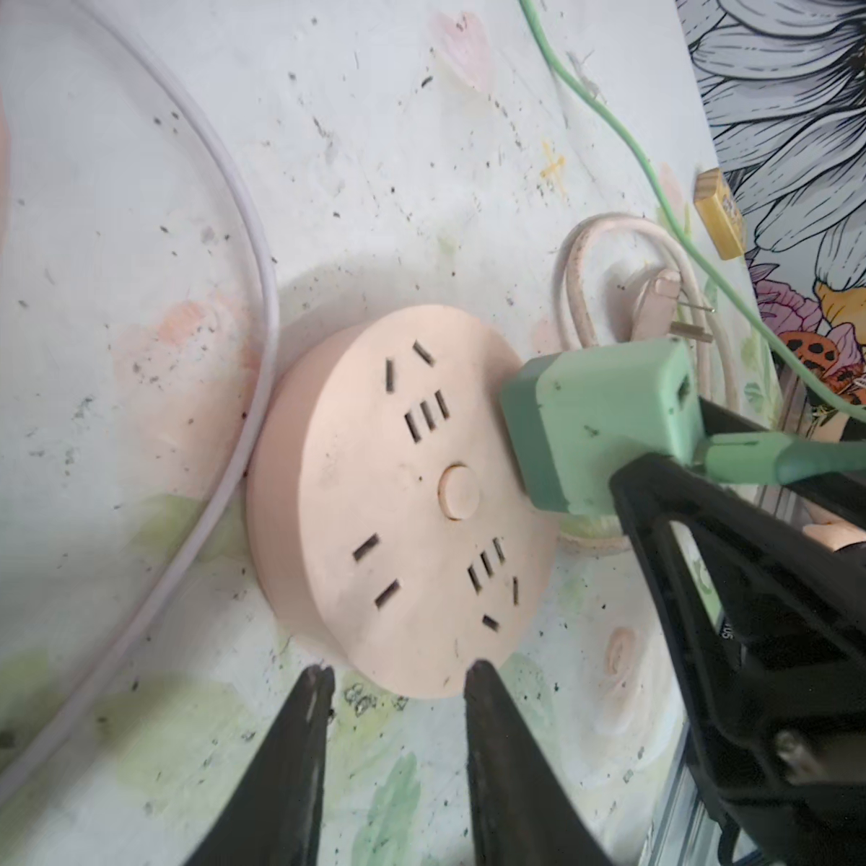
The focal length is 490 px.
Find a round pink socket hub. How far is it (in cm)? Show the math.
Location: (400, 495)
Edge pixels: (356, 325), (439, 698)
Span in pixels = sqrt((439 - 356)^2 + (698 - 325)^2) = 382 px
Real span ≈ 9.3 cm
Depth = focal length * real span / span in pixels = 490 * 9.3 / 382 = 11.9 cm
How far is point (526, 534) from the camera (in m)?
0.155
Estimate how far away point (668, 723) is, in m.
0.264
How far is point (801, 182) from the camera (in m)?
0.434
